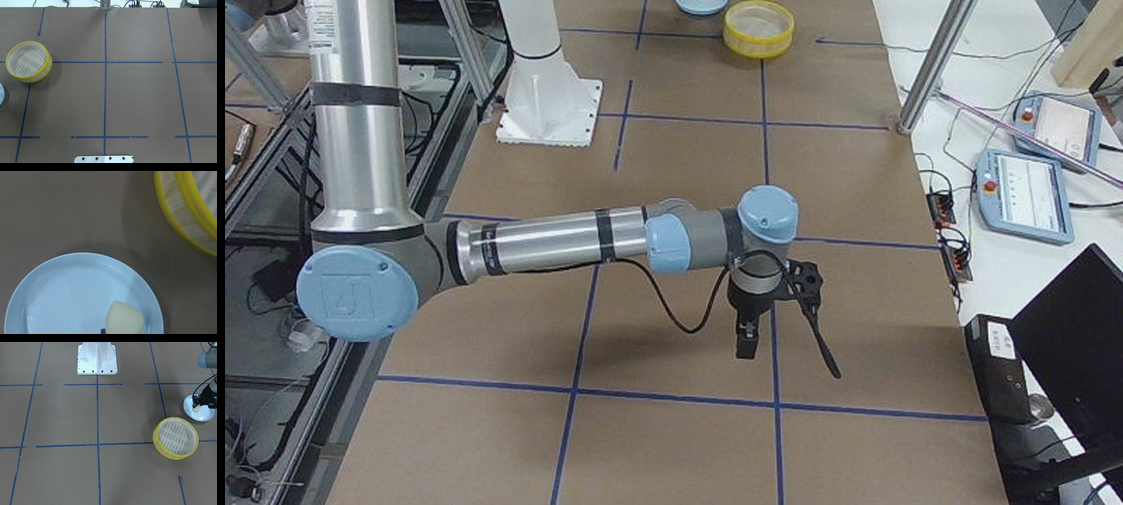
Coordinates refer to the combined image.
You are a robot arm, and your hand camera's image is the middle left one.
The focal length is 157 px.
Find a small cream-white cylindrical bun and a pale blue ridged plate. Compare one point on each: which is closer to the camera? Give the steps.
Small cream-white cylindrical bun: at (125, 318), depth ≈ 14.5 cm
Pale blue ridged plate: at (67, 299), depth ≈ 19.8 cm
Compare the depths: 14.5 < 19.8
Closer: small cream-white cylindrical bun
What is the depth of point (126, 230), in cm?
19.8
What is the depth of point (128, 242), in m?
0.198
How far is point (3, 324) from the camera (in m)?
0.205
